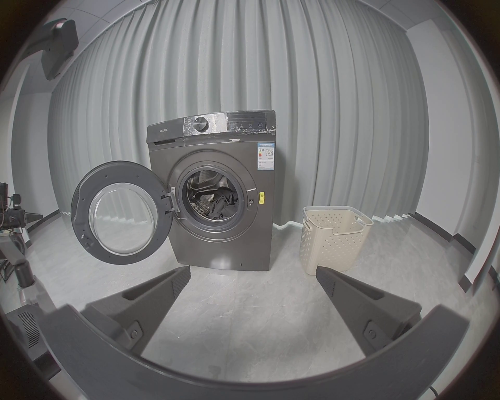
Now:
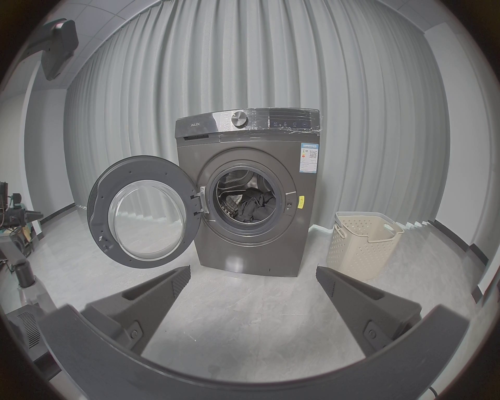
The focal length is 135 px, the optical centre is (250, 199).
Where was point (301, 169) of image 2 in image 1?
[259, 167]
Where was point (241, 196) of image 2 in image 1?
[212, 195]
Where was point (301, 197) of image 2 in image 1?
[261, 193]
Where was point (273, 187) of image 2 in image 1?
[235, 185]
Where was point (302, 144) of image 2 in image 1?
[258, 144]
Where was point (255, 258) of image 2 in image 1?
[225, 253]
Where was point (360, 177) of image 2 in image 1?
[332, 173]
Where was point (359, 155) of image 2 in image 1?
[330, 152]
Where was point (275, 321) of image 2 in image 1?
[246, 313]
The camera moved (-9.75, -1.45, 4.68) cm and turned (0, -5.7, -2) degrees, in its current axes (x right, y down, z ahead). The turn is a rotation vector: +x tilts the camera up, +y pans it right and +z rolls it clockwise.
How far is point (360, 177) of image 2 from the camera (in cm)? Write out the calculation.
In image 1: (332, 173)
Lens distortion: too large to triangulate
Estimated depth: about 93.7 cm
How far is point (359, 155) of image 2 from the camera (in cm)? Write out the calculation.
In image 1: (330, 152)
Lens distortion: too large to triangulate
Estimated depth: about 88.9 cm
